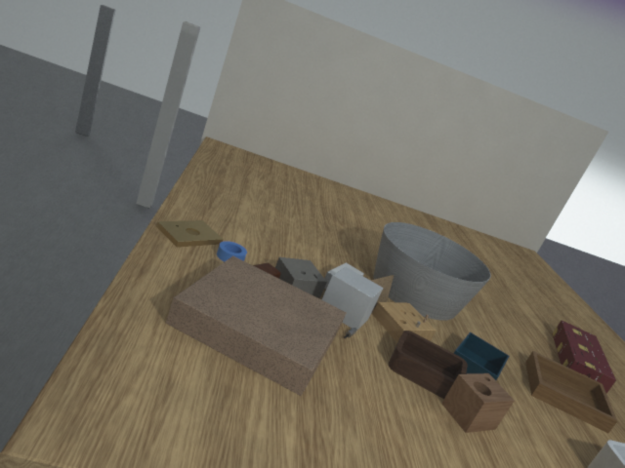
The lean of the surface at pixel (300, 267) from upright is 88°.
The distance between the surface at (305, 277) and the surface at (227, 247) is 159 millimetres.
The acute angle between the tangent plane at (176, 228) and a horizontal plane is 0°.
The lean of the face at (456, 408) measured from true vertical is 0°.
